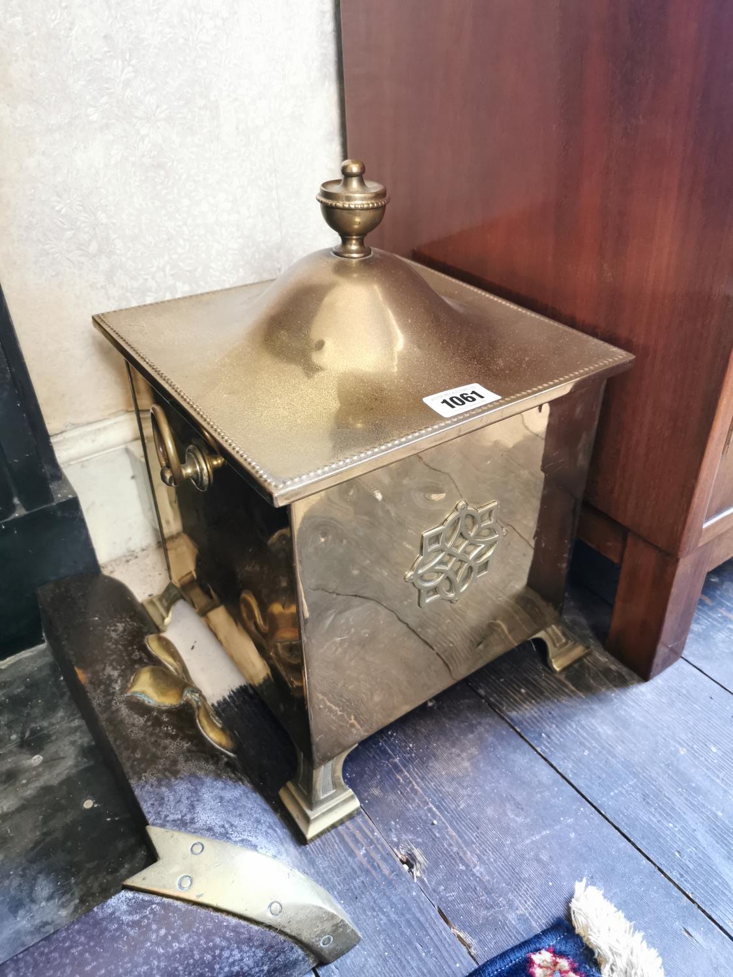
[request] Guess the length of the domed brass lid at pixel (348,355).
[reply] 346 mm
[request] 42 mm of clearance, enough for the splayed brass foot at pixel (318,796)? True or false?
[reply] false
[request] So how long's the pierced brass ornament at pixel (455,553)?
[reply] 91 mm
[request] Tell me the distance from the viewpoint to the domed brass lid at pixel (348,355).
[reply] 704 mm
